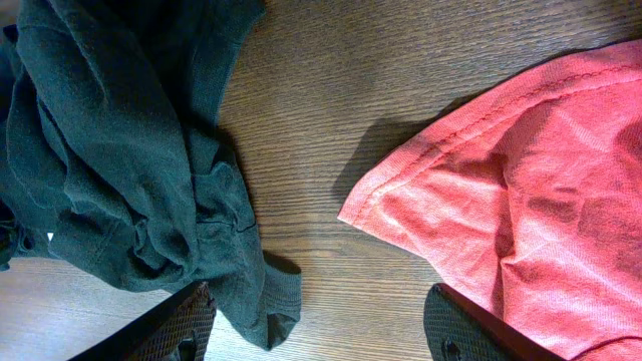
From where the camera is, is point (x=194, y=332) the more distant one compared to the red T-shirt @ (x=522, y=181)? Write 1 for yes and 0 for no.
0

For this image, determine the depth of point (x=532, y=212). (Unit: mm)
129 mm.

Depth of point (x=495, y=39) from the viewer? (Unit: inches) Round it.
5 in.

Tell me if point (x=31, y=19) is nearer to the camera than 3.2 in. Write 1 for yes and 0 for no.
0

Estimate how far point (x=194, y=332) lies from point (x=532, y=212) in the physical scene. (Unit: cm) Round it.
13 cm.

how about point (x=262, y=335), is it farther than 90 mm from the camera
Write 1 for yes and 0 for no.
1

